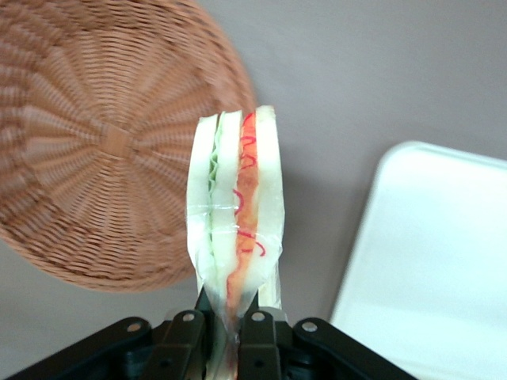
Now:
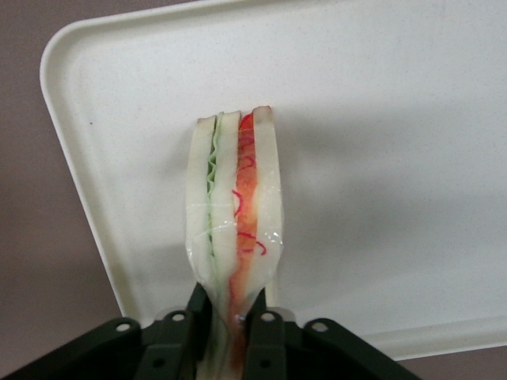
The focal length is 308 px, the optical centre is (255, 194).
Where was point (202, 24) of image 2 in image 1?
[476, 163]
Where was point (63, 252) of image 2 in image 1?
[317, 249]
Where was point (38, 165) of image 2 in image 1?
[339, 195]
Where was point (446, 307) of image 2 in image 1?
out of view
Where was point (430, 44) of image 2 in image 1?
out of view
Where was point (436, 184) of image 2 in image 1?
out of view
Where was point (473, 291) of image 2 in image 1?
out of view
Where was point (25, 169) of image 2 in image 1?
[330, 194]
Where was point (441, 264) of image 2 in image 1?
out of view
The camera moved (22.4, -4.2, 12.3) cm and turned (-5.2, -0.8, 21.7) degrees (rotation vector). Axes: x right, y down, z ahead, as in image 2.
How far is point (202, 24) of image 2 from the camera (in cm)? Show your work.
In image 1: (476, 163)
Lens distortion: small
Corrected for the turn = (476, 163) rotated by (5.2, 0.8, -21.7) degrees = (455, 51)
Shift in x = 455 - 202 = 253 px
Pixels from centre = 455 - 255 = 200 px
Depth = (focal length * move right - pixels from centre * move ahead) / shift = (308 * 22.4 - 200 * 12.3) / 253 = (6899.2 - 2460) / 253 = 4439.2 / 253 = 17.5 cm
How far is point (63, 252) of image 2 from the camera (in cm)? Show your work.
In image 1: (317, 249)
Lens distortion: small
Corrected for the turn = (317, 249) rotated by (5.2, 0.8, -21.7) degrees = (332, 194)
Shift in x = 332 - 63 = 269 px
Pixels from centre = 332 - 255 = 77 px
Depth = (focal length * move right - pixels from centre * move ahead) / shift = (308 * 22.4 - 77 * 12.3) / 269 = (6899.2 - 947.1) / 269 = 5952.1 / 269 = 22.1 cm
